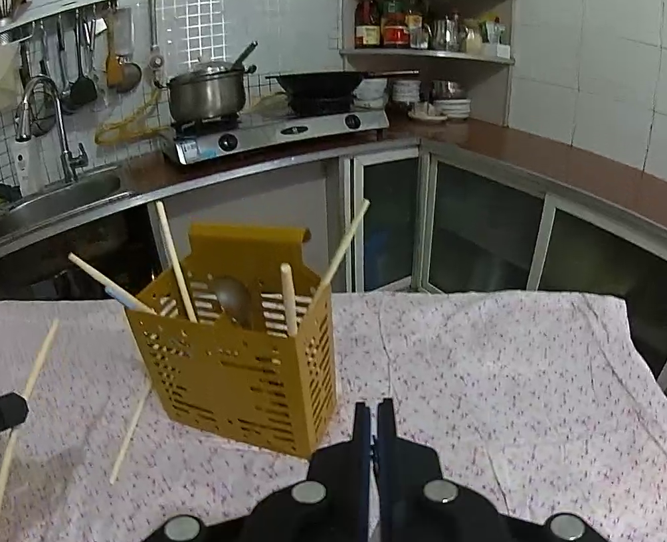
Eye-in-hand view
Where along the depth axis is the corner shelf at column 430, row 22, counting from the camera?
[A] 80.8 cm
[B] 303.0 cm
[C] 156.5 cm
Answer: [C] 156.5 cm
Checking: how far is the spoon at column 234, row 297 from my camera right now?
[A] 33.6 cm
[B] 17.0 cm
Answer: [A] 33.6 cm
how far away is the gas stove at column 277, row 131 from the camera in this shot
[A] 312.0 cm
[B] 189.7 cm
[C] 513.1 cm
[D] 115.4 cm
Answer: [D] 115.4 cm
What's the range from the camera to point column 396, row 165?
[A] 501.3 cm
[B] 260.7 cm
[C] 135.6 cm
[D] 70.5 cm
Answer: [C] 135.6 cm
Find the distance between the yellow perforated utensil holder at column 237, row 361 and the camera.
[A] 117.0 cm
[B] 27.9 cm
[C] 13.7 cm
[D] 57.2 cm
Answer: [B] 27.9 cm
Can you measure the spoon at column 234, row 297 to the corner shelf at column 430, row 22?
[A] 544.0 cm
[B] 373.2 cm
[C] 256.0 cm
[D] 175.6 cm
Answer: [D] 175.6 cm
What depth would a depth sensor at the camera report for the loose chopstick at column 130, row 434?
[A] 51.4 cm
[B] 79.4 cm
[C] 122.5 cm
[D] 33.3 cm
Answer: [D] 33.3 cm
